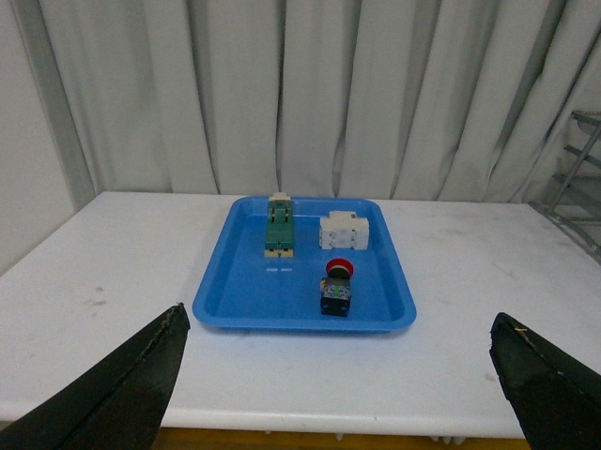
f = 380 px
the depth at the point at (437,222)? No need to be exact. It's roughly 69 cm from the lens.
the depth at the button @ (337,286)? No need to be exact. It's roughly 47 cm from the lens.
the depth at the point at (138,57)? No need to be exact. It's roughly 64 cm from the lens.
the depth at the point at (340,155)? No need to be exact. It's roughly 72 cm from the lens.
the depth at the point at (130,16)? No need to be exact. It's roughly 60 cm from the lens.
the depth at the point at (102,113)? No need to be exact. It's roughly 68 cm from the lens.
